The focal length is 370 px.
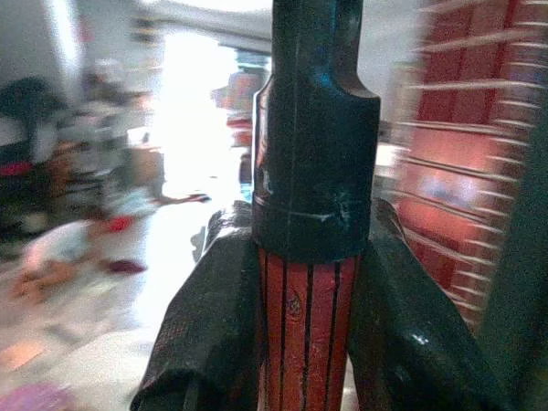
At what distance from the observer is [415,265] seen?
0.068 m

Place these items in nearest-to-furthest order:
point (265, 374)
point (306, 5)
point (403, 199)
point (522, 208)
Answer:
1. point (306, 5)
2. point (265, 374)
3. point (522, 208)
4. point (403, 199)

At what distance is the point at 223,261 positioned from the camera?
0.230ft

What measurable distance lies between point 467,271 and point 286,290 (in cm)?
44.1

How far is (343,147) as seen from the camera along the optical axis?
6.1 cm

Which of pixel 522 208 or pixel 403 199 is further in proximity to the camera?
pixel 403 199

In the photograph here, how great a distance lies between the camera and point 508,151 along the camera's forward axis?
412 millimetres

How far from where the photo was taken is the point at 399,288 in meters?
0.062

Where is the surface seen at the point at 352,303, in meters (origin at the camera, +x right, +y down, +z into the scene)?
(0.015, 0.019, 0.074)

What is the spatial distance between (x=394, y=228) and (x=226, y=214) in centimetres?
3.7

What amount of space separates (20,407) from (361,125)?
137.1 centimetres

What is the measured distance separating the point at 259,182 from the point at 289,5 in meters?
0.030

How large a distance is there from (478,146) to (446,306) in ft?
1.455

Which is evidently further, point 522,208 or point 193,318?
point 522,208

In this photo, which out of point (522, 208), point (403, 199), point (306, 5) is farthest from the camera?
point (403, 199)

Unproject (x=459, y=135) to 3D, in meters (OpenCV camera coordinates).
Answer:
(0.231, -0.087, 0.461)

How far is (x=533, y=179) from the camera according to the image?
0.410 meters

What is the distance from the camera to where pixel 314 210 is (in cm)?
6.4

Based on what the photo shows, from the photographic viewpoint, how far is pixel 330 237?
0.215 ft

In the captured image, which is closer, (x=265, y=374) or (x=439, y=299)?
(x=439, y=299)

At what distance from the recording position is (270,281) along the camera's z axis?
0.240ft

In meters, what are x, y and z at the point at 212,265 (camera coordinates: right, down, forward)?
(-0.011, 0.011, 0.069)
